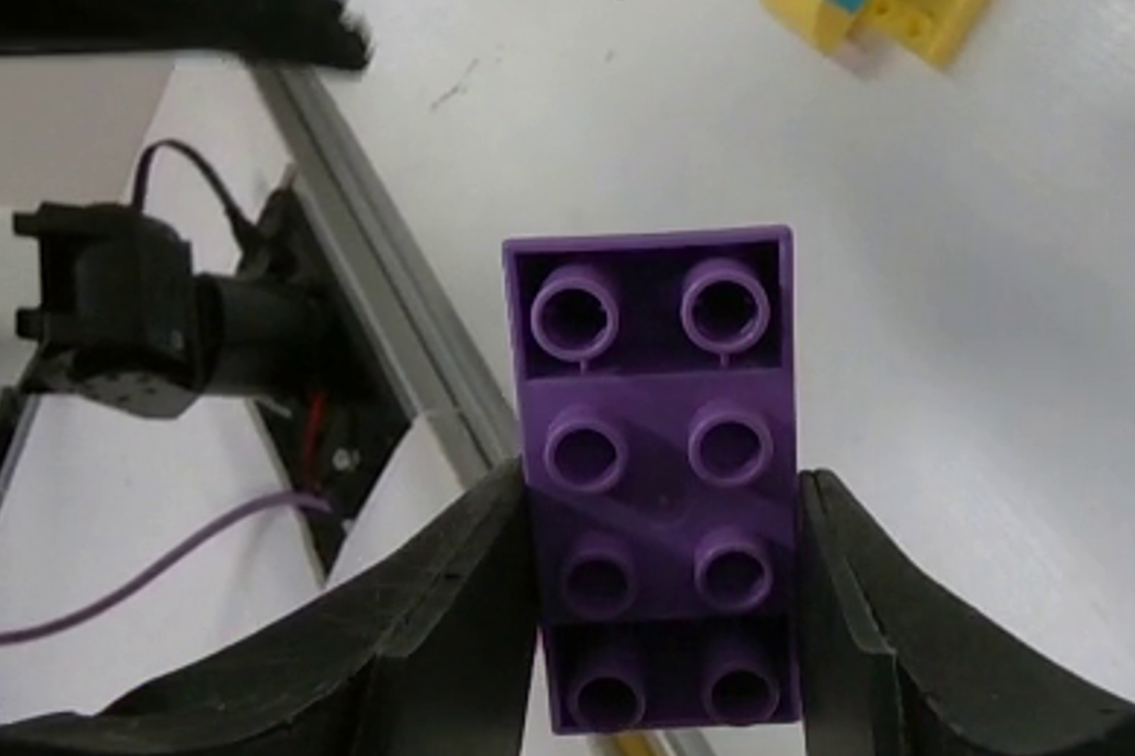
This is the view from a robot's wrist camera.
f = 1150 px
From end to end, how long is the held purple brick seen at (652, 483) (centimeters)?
about 5.8 centimeters
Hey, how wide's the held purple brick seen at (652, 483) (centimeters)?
about 3.0 centimeters
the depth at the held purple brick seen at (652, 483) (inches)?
about 5.0 inches
